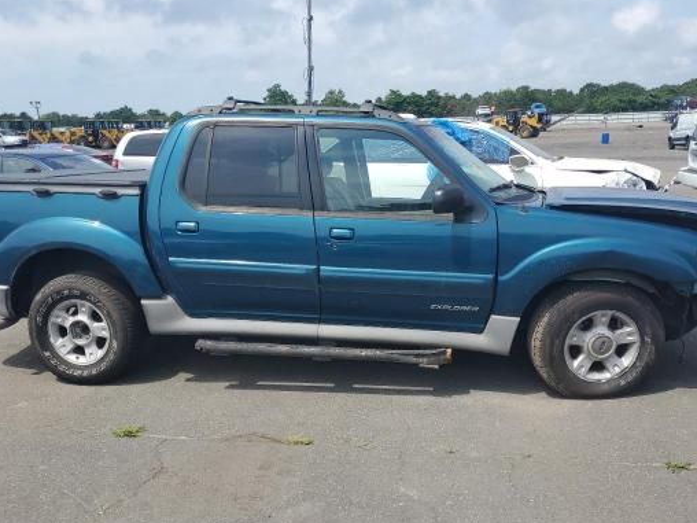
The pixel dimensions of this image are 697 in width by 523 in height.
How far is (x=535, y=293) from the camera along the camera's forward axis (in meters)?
4.82

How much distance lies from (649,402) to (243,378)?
2.71 meters

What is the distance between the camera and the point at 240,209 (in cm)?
502

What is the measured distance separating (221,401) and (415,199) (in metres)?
1.81

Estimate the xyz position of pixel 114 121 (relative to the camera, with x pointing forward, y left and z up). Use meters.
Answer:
(47.77, 14.44, 8.64)

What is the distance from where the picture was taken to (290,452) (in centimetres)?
425

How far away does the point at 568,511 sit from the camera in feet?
11.7

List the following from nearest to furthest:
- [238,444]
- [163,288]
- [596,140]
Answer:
[238,444]
[163,288]
[596,140]

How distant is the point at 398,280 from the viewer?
191 inches

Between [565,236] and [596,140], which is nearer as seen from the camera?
[565,236]

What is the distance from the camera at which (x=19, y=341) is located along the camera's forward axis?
21.0 feet

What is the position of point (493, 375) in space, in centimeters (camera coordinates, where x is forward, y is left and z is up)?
(544, -102, -81)

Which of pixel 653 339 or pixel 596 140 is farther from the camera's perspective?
pixel 596 140

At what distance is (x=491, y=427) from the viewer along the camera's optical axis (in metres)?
4.55

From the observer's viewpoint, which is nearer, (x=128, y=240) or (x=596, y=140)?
(x=128, y=240)

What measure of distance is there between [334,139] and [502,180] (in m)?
1.28

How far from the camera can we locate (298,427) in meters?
4.59

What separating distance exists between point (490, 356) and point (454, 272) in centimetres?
131

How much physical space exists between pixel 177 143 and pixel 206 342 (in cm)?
134

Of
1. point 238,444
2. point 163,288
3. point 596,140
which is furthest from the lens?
point 596,140

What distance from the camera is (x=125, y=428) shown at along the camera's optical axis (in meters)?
4.58

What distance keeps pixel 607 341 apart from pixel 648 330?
10.2 inches

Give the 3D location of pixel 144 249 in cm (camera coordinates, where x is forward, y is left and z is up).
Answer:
(513, 135, 8)
